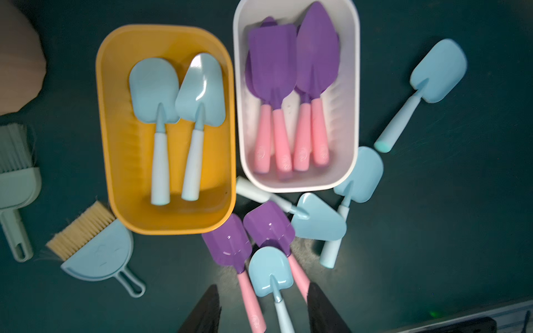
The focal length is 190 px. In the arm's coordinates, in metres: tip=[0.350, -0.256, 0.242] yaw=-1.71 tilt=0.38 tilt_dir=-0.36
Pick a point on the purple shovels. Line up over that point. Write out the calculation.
Purple shovels: at (228, 244)
Going straight down, the gripper lands at: (252, 195)
Gap right in the image ≈ -0.042 m
Gap up in the image ≈ -0.079 m
Image right, in the arm's axes = (cos(yaw), sin(yaw)) = (cos(-1.71), sin(-1.71)) = (-0.139, -0.990)
Image up, in the arm's axes = (-sin(yaw), cos(yaw)) = (0.990, -0.139)
Move = gap right * image right + gap up * image up = -0.042 * (-0.139, -0.990) + (-0.079) * (0.990, -0.139) = (-0.072, 0.053) m
Target = tip + move = (0.350, -0.256) + (-0.072, 0.053) = (0.278, -0.203) m
Distance to move = sqrt((-0.072)^2 + 0.053^2) = 0.089 m
Lined up before moving (within 0.02 m)? 0.089 >= 0.02, so no
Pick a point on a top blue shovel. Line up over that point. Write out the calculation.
Top blue shovel: at (269, 271)
Going straight down, the gripper lands at: (252, 195)
Gap right in the image ≈ 0.028 m
Gap up in the image ≈ -0.129 m
Image right, in the arm's axes = (cos(yaw), sin(yaw)) = (cos(-1.71), sin(-1.71)) = (-0.139, -0.990)
Image up, in the arm's axes = (-sin(yaw), cos(yaw)) = (0.990, -0.139)
Move = gap right * image right + gap up * image up = 0.028 * (-0.139, -0.990) + (-0.129) * (0.990, -0.139) = (-0.132, -0.010) m
Target = tip + move = (0.350, -0.256) + (-0.132, -0.010) = (0.218, -0.266) m
Distance to move = sqrt((-0.132)^2 + (-0.010)^2) = 0.132 m
Lined up before moving (within 0.02 m)? 0.132 >= 0.02, so no
